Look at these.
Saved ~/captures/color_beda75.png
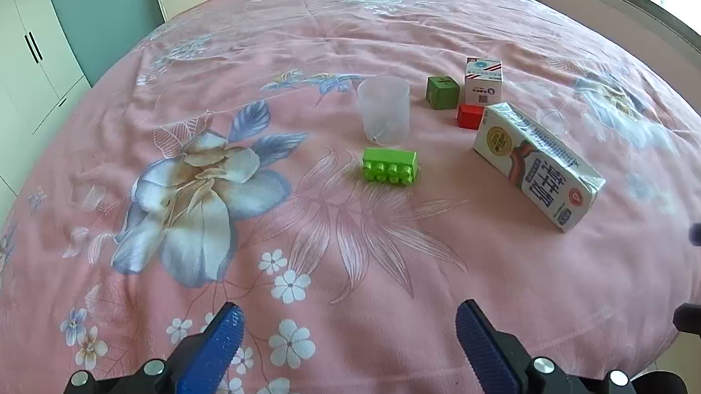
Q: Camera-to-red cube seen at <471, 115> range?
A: 0.275m.
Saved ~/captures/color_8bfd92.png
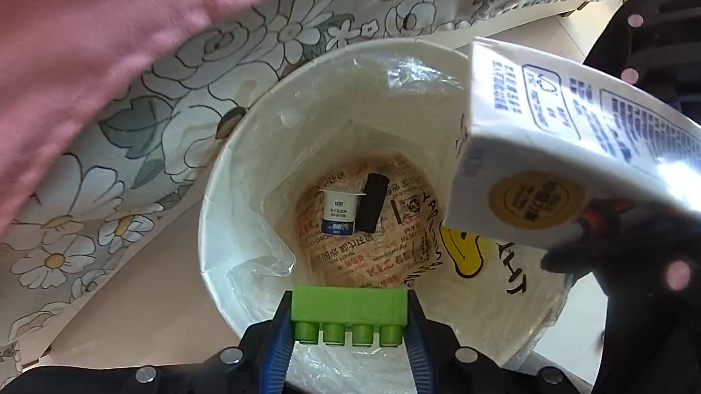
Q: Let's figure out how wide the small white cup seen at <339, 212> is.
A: 0.044m wide.
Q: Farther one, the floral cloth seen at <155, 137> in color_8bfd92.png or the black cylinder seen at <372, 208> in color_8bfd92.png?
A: The black cylinder sits farther back.
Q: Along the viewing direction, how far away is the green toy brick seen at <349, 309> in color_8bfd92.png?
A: I'd estimate 0.104m.
